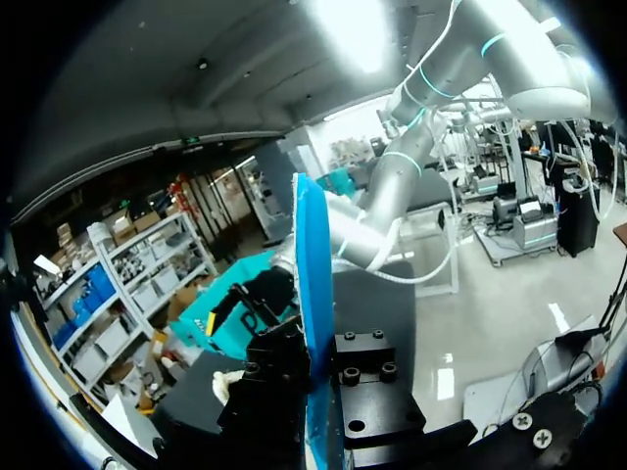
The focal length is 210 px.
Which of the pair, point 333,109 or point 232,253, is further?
point 333,109

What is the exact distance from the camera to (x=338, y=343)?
82mm

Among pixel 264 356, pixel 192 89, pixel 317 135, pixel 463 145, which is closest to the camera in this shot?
pixel 264 356

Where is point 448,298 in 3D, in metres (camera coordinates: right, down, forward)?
(0.940, 0.421, 1.250)

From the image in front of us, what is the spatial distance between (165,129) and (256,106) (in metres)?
2.102

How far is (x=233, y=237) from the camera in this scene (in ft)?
10.822

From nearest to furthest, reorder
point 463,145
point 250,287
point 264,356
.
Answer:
1. point 264,356
2. point 250,287
3. point 463,145

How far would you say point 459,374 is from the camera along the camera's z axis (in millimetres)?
717

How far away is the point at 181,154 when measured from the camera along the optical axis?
102.68 inches

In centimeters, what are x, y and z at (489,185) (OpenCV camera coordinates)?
(233.7, -74.8, 204.4)

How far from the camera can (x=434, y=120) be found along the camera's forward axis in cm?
37.7

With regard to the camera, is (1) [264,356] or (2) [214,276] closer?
(1) [264,356]

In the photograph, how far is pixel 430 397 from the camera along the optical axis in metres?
0.697

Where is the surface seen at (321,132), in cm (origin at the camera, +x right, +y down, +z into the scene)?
(7.2, -235.0, 410.3)

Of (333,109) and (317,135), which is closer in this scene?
(333,109)

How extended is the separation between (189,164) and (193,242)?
140.1 centimetres

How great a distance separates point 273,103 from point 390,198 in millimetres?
4330

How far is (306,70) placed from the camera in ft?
8.853

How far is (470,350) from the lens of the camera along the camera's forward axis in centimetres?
80.5

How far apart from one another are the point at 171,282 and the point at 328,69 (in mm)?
4097

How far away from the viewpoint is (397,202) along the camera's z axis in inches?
14.49

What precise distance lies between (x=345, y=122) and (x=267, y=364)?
4608 mm

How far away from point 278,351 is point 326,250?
4.9 cm
